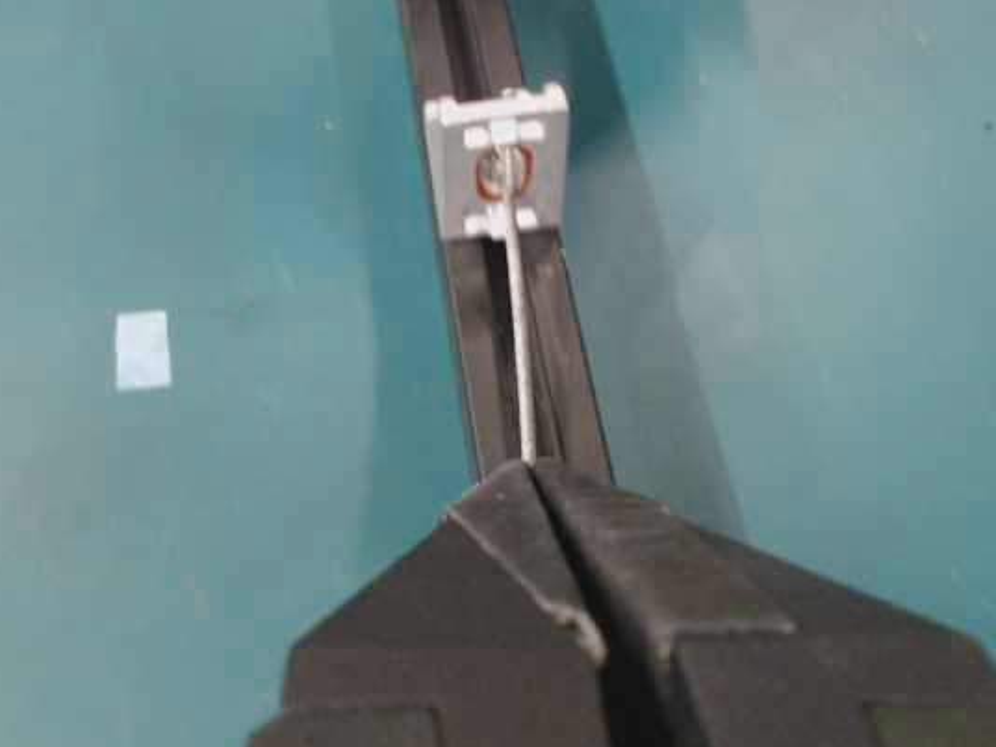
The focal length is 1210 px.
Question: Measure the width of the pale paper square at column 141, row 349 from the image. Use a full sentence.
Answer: Width-wise, the pale paper square at column 141, row 349 comes in at 1.1 centimeters.

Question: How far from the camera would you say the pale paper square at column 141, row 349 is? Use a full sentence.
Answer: The estimated depth of the pale paper square at column 141, row 349 from the camera is 23.9 centimeters.

